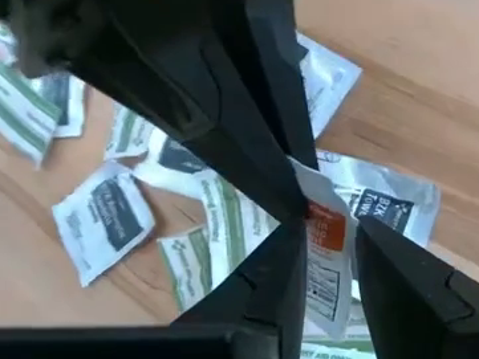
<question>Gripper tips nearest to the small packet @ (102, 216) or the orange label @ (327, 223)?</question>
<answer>orange label</answer>
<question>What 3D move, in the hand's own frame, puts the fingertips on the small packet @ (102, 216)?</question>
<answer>left by 10.8 cm, down by 4.8 cm and forward by 9.5 cm</answer>
